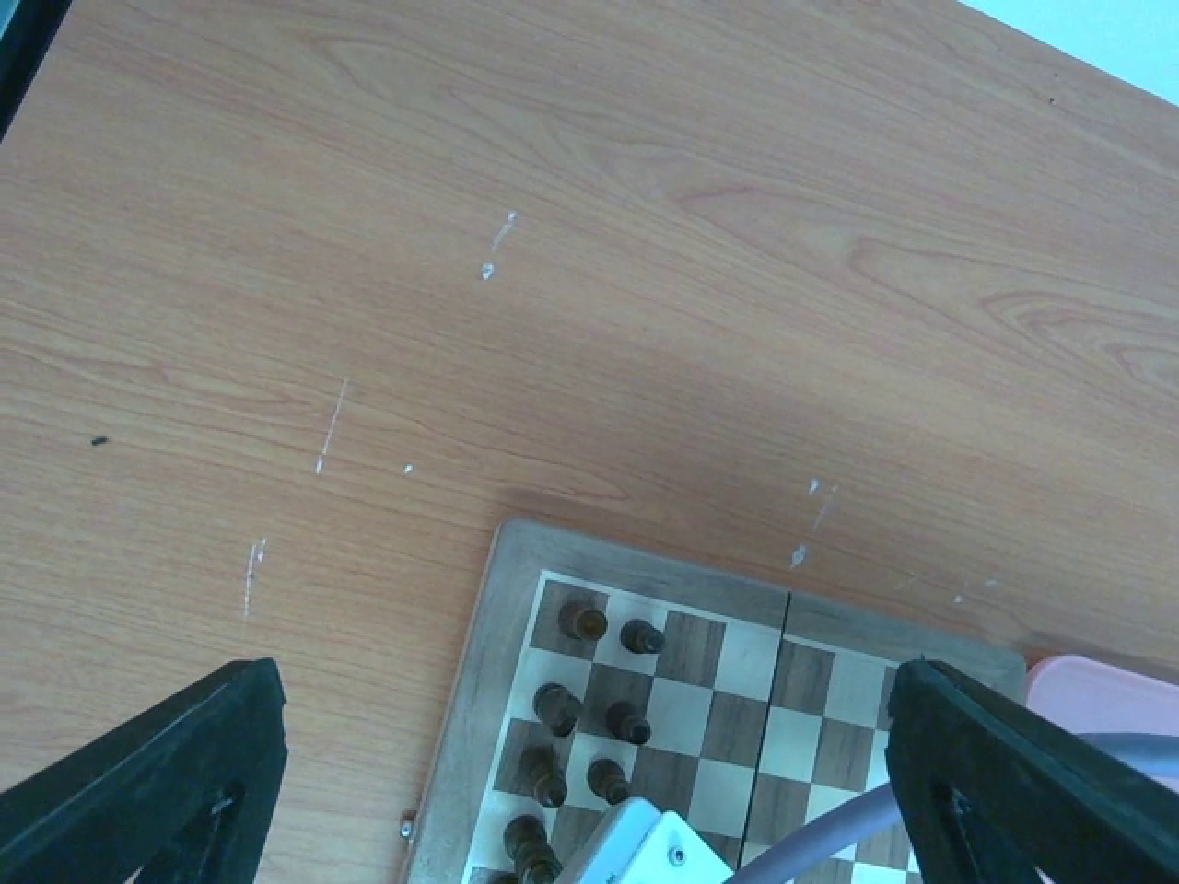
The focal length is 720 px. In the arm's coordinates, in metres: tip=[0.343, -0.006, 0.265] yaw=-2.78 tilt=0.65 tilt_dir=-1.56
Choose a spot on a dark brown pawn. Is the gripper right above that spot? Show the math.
Dark brown pawn: at (629, 726)
Spot straight below the gripper: (454, 610)
Error right in the image ≈ 0.071 m
Error up in the image ≈ -0.046 m
Image right, in the arm's axes = (cos(yaw), sin(yaw)) = (cos(-2.78), sin(-2.78)) = (-0.935, -0.354)
Image up, in the arm's axes = (-sin(yaw), cos(yaw)) = (0.354, -0.935)
Move = error right × image right + error up × image up = 0.071 × (-0.935, -0.354) + (-0.046) × (0.354, -0.935) = (-0.083, 0.018) m
Target = tip + move = (0.343, -0.006) + (-0.083, 0.018) = (0.260, 0.012) m
Length of the move = √((-0.083)² + 0.018²) = 0.085 m
Lined up (within 0.02 m)? 0.085 ≥ 0.02, so no
